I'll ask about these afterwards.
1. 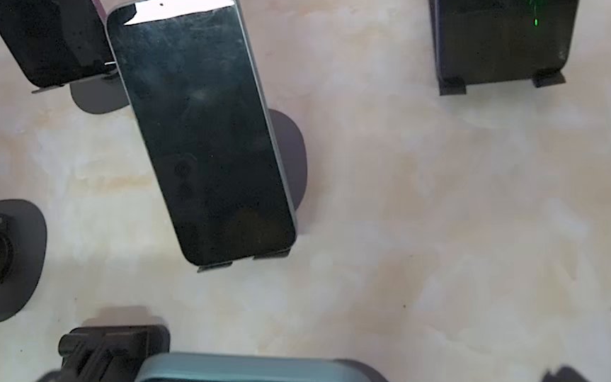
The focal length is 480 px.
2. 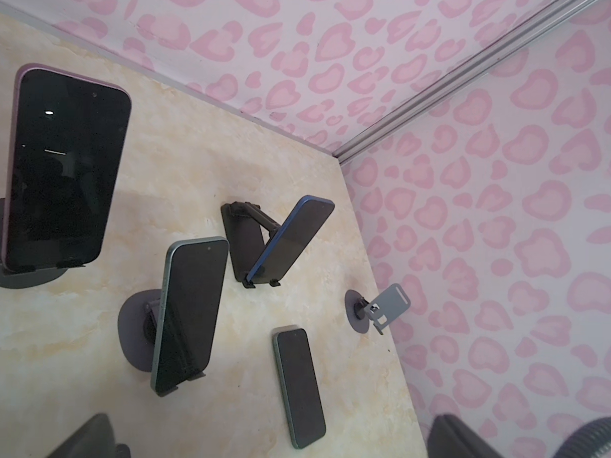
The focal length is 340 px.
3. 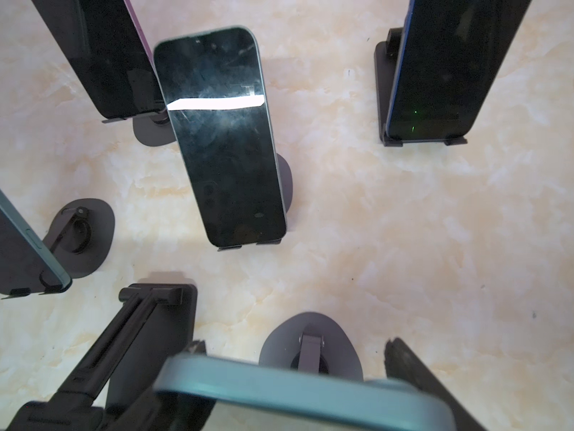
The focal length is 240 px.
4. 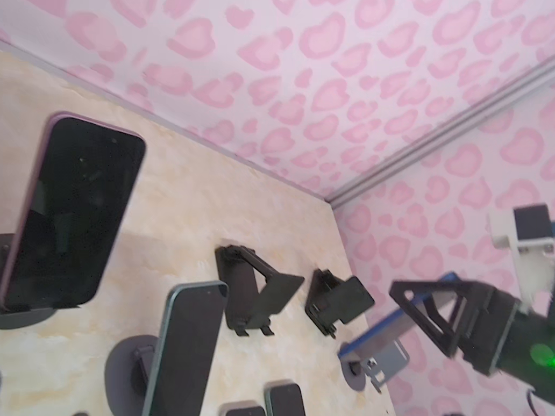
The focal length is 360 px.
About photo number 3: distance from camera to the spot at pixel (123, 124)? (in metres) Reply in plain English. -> Looks like 0.302m.
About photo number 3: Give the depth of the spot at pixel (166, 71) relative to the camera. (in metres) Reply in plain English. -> The depth is 0.163m.
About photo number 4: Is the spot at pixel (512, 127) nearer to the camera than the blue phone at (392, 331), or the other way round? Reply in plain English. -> It's the blue phone at (392, 331).
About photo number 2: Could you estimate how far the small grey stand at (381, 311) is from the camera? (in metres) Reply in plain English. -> The depth is 0.649m.
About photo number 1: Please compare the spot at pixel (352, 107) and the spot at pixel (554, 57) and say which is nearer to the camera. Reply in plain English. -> I'd say the spot at pixel (554, 57).
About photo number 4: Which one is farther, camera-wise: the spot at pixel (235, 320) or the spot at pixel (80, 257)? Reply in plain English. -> The spot at pixel (235, 320) is more distant.
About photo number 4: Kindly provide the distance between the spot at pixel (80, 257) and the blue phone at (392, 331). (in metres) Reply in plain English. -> Roughly 0.303m in a straight line.
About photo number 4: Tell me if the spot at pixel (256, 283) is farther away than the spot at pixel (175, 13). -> Yep
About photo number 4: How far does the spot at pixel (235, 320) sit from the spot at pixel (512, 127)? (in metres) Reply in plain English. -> My estimate is 0.676m.
